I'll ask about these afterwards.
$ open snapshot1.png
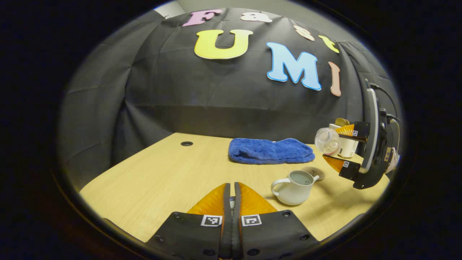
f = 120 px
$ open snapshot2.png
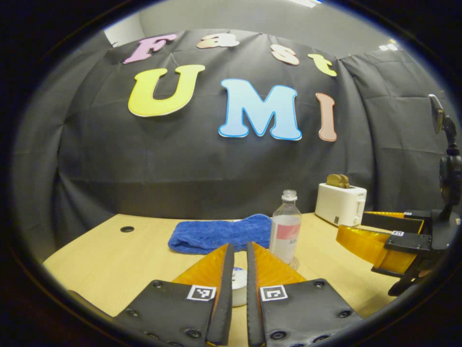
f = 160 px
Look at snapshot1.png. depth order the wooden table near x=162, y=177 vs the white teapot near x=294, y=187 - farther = The wooden table.
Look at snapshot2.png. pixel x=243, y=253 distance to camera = 38.3 cm.
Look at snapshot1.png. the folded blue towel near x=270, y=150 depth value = 44.4 cm.
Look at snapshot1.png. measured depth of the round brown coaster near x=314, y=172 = 31.3 cm.
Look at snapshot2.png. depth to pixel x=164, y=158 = 60.7 cm.
